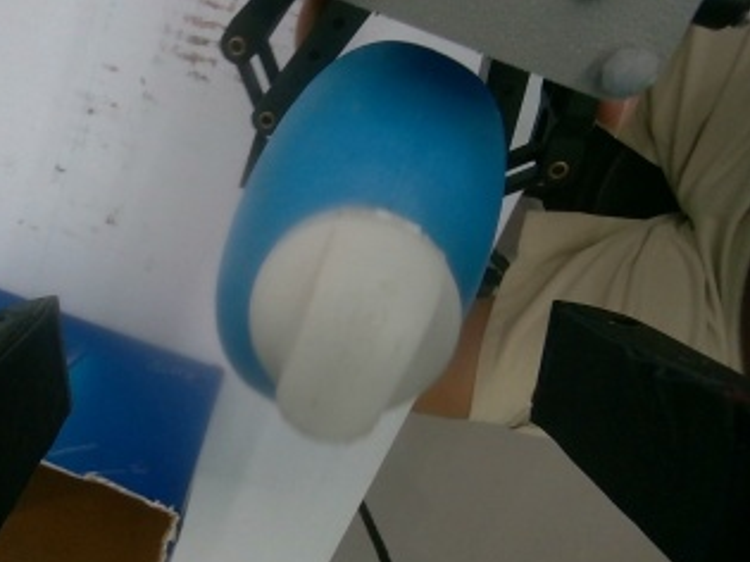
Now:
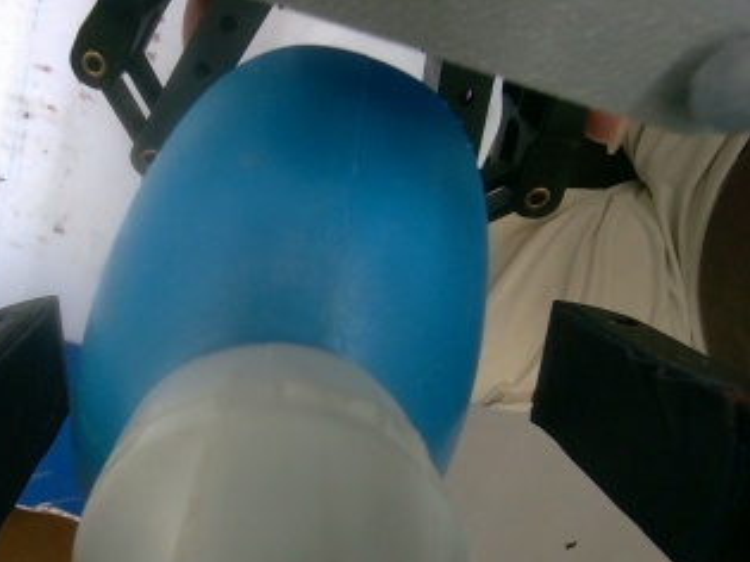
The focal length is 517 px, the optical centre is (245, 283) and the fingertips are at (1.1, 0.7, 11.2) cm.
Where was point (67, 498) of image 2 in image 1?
[113, 470]
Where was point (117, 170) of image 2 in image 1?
[171, 168]
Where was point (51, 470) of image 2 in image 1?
[95, 442]
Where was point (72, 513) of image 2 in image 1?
[118, 483]
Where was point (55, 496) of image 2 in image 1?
[101, 466]
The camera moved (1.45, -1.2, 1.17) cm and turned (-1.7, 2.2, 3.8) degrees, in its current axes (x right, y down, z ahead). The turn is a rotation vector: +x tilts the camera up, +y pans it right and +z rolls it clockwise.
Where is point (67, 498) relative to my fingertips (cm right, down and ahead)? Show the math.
In image 1: (113, 470)
Lens distortion: small
Corrected for the turn = (113, 470) rotated by (1.7, -2.2, -3.8) degrees = (105, 464)
Parallax in x = 105 - 67 = 38 px
Pixels from centre = 105 - 245 = -140 px
Depth = (focal length * move right - pixels from centre * move ahead) / parallax = (517 * 1.45 - (-140) * 1.17) / 38 = (749.65 - (-163.8)) / 38 = 913.45 / 38 = 24.0 cm
Right of the camera = (x - centre x) * depth / focal length = (67 - 245) * 24.0 / 517 = -8.3 cm
Down from the camera = (y - centre y) * depth / focal length = (498 - 283) * 24.0 / 517 = 10.0 cm
From the fingertips = (right, down, depth) - fingertips = (-8.3, 10.0, 24.0) - (1.1, 0.7, 11.2) = (-9.4, 9.3, 12.8) cm
Between the fingers? no
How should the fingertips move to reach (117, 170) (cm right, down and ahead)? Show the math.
In image 1: (171, 168)
Lens distortion: small
Corrected for the turn = (171, 168) rotated by (1.7, -2.2, -3.8) degrees = (142, 157)
Parallax in x = 142 - 117 = 25 px
Pixels from centre = 142 - 245 = -103 px
Depth = (focal length * move right - pixels from centre * move ahead) / parallax = (517 * 1.45 - (-103) * 1.17) / 25 = (749.65 - (-120.51)) / 25 = 870.16 / 25 = 34.8 cm
Right of the camera = (x - centre x) * depth / focal length = (117 - 245) * 34.8 / 517 = -8.6 cm
Down from the camera = (y - centre y) * depth / focal length = (170 - 283) * 34.8 / 517 = -7.6 cm
From the fingertips = (right, down, depth) - fingertips = (-8.6, -7.6, 34.8) - (1.1, 0.7, 11.2) = (-9.7, -8.3, 23.6) cm
Between the fingers? no
